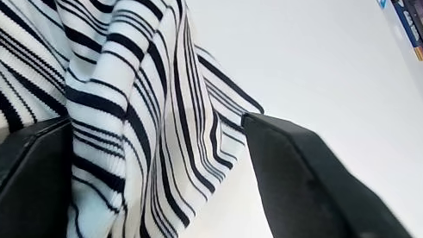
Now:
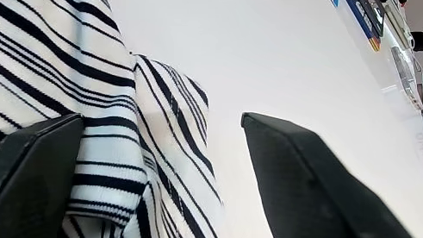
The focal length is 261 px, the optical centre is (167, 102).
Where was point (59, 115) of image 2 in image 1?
on the gripper
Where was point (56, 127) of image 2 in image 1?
on the gripper
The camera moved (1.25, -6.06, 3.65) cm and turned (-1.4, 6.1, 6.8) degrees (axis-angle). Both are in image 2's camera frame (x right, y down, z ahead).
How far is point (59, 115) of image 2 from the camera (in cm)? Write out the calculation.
In image 1: it moves with the camera, so can't triangulate
Depth by eye ≈ 9.4 cm
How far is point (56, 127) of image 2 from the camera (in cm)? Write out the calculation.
In image 1: it moves with the camera, so can't triangulate
Depth by eye ≈ 8.0 cm
